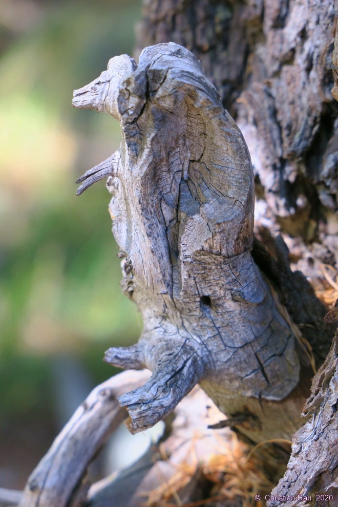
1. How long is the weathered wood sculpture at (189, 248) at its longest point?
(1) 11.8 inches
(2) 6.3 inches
(1)
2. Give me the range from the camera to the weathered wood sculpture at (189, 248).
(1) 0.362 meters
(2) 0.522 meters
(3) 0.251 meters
(1)
